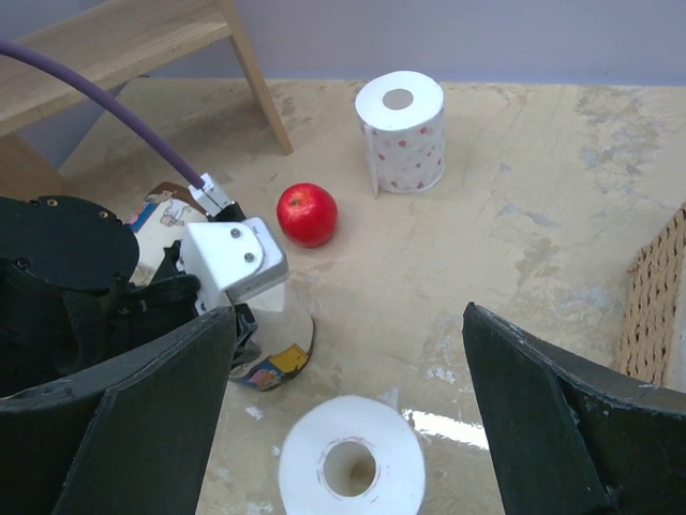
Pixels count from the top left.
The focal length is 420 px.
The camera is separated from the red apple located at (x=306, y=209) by 0.507m.
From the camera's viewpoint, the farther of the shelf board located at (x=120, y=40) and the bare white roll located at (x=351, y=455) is the shelf board.
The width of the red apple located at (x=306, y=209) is 0.073m.
